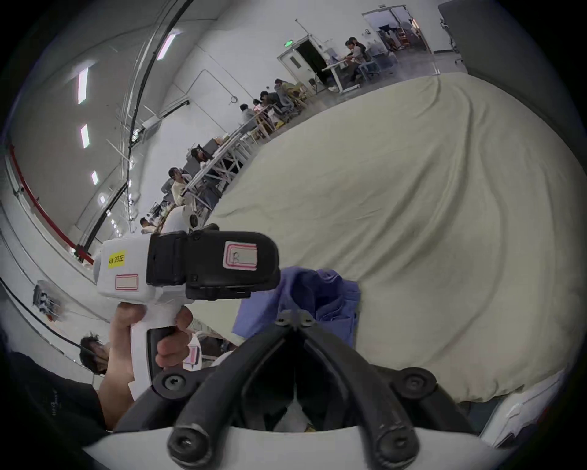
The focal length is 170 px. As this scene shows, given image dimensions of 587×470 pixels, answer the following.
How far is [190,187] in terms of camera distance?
1362 millimetres

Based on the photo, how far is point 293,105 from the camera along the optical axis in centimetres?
390.4

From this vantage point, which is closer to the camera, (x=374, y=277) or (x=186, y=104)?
(x=374, y=277)

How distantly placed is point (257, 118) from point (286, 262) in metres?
5.038

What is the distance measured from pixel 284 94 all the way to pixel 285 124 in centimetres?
87.3

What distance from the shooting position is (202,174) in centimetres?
118.9

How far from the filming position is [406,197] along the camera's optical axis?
316 millimetres

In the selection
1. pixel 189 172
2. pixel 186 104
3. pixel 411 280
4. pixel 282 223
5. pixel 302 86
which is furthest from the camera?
pixel 186 104

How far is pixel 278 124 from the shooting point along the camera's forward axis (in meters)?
4.263

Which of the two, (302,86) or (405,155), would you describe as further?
(302,86)

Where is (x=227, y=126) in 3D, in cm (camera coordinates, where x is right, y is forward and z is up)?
(-329.0, 716.2, 537.7)

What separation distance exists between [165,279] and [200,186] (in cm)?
285.2

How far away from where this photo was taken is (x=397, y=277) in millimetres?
251

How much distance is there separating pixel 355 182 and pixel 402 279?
0.293 metres

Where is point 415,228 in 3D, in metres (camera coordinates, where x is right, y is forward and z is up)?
(0.226, 0.271, 0.012)

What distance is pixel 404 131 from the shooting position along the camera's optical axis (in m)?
0.428

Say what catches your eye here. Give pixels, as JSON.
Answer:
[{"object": "shirt", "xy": [330, 295]}]

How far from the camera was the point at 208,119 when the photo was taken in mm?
6842
